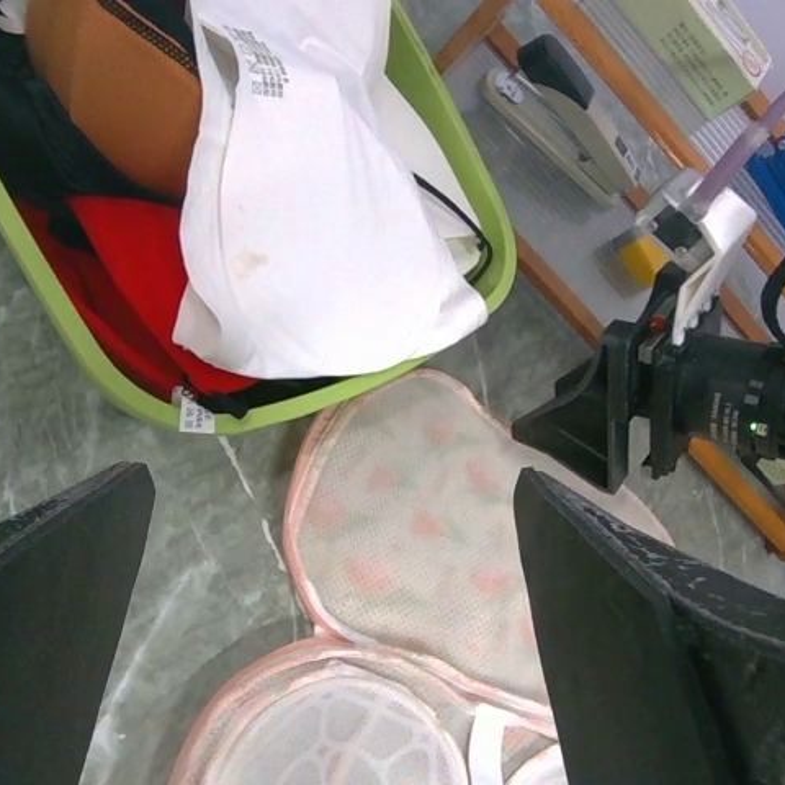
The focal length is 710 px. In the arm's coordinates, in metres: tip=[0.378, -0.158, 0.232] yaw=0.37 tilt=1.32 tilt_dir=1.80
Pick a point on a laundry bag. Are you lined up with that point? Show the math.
Laundry bag: at (403, 699)
Going straight down, the gripper lands at: (115, 591)
Gap right in the image ≈ 0.155 m
Gap up in the image ≈ -0.045 m
Image right, in the arm's axes = (cos(yaw), sin(yaw)) = (cos(0.37), sin(0.37)) = (0.932, 0.362)
Image up, in the arm's axes = (-sin(yaw), cos(yaw)) = (-0.362, 0.932)
Move = gap right × image right + gap up × image up = 0.155 × (0.932, 0.362) + (-0.045) × (-0.362, 0.932) = (0.161, 0.014) m
Target = tip + move = (0.378, -0.158) + (0.161, 0.014) = (0.539, -0.144) m
Length of the move = √(0.161² + 0.014²) = 0.162 m
Lined up (within 0.02 m)? 0.162 ≥ 0.02, so no
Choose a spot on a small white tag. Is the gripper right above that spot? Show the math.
Small white tag: at (195, 417)
Going straight down, the gripper lands at: (115, 591)
Gap right in the image ≈ 0.007 m
Gap up in the image ≈ 0.062 m
Image right, in the arm's axes = (cos(yaw), sin(yaw)) = (cos(0.37), sin(0.37)) = (0.932, 0.362)
Image up, in the arm's axes = (-sin(yaw), cos(yaw)) = (-0.362, 0.932)
Move = gap right × image right + gap up × image up = 0.007 × (0.932, 0.362) + 0.062 × (-0.362, 0.932) = (-0.016, 0.060) m
Target = tip + move = (0.378, -0.158) + (-0.016, 0.060) = (0.362, -0.098) m
Length of the move = √((-0.016)² + 0.060²) = 0.062 m
Lined up (within 0.02 m)? 0.062 ≥ 0.02, so no
